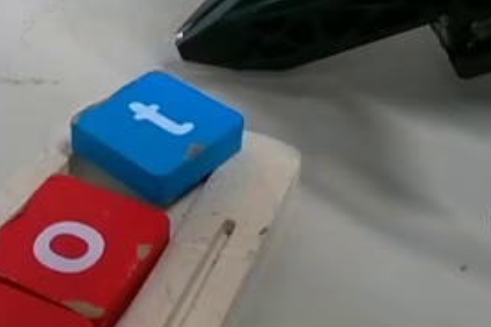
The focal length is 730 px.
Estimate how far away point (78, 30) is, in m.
0.237
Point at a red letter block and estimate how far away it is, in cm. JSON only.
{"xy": [82, 246], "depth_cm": 15.7}
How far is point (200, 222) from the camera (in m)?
0.173
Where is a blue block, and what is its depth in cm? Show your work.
Pixel: (159, 135)
Edges: (106, 100), (213, 169)
Size in the image = sqrt((213 - 106)^2 + (169 - 100)^2) = 127 px
Real size: about 3.2 cm
Distance = focal length * real size / size in the image = 730 * 3.2 / 127 = 18.4 cm
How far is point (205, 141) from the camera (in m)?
0.176
